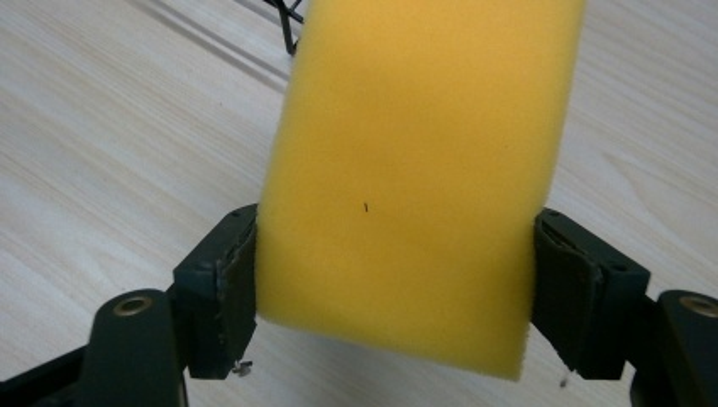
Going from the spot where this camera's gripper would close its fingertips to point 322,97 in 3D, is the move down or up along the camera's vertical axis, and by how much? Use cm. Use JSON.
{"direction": "up", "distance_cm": 3.2}

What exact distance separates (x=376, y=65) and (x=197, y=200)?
0.138 m

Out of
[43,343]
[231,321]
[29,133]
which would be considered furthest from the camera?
[29,133]

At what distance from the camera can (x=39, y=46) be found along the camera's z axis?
20.6 cm

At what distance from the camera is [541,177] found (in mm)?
89

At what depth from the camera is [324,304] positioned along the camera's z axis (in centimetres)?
8.8

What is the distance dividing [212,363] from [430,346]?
0.160ft

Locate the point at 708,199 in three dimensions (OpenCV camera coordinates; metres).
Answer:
(0.197, -0.002, 0.206)

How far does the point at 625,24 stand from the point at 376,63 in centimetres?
23.4

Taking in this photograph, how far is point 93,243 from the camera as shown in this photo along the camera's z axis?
0.598 ft

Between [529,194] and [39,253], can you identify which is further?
[39,253]

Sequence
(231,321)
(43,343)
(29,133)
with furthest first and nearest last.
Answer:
(29,133)
(43,343)
(231,321)

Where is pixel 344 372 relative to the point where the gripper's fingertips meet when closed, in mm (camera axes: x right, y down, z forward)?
(-15, 74, 62)

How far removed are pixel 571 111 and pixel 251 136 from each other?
18.4 centimetres

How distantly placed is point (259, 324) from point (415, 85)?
5.47 inches

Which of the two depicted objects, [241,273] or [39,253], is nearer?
[241,273]

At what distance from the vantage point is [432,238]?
0.087 metres

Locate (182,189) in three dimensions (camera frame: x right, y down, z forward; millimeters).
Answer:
(-92, -7, 191)

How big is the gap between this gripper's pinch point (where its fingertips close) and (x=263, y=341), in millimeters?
102

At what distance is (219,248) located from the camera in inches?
2.91

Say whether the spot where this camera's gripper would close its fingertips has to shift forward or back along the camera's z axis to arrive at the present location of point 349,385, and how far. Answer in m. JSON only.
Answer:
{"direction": "forward", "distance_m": 0.060}

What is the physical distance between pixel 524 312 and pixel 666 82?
0.225 metres

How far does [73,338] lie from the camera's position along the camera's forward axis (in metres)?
0.171

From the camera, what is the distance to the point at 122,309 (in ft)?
0.208

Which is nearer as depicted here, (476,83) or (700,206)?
(476,83)

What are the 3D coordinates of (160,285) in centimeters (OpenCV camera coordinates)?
(-9.7, 4.0, 17.9)

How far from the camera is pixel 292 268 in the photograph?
0.088 m
